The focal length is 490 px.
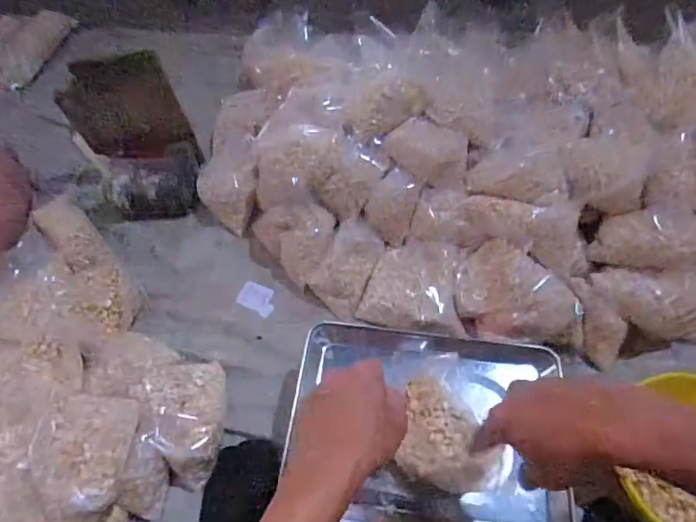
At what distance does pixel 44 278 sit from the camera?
0.751 m

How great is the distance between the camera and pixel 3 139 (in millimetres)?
1028

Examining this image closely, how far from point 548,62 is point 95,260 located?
0.813 metres

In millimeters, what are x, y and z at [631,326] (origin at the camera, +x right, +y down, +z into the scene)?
(395, 92, 690)

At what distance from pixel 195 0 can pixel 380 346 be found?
914 millimetres

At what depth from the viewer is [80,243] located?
2.645 feet

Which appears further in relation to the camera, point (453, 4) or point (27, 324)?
point (453, 4)

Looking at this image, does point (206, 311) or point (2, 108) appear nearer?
point (206, 311)

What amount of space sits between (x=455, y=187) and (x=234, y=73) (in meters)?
0.722

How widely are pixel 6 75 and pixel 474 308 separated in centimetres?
107.8

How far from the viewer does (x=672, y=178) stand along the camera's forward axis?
662 mm

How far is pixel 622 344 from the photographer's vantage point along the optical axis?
701 mm

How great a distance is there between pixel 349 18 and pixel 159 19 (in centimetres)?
55.1

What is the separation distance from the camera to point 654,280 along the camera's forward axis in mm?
666

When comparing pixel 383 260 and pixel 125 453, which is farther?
pixel 383 260

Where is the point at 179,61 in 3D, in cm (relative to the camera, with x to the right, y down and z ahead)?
(-41.0, -48.6, 119.8)

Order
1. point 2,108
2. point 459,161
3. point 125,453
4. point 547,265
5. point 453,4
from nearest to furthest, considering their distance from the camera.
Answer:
1. point 125,453
2. point 547,265
3. point 459,161
4. point 453,4
5. point 2,108

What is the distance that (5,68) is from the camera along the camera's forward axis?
3.451 ft

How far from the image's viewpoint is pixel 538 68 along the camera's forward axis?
818 mm

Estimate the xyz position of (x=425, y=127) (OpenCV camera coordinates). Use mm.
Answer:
(120, -206, 765)

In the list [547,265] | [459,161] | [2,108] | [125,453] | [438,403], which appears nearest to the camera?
[438,403]

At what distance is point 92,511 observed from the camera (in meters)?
0.580

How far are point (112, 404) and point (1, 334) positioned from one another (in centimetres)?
21.3
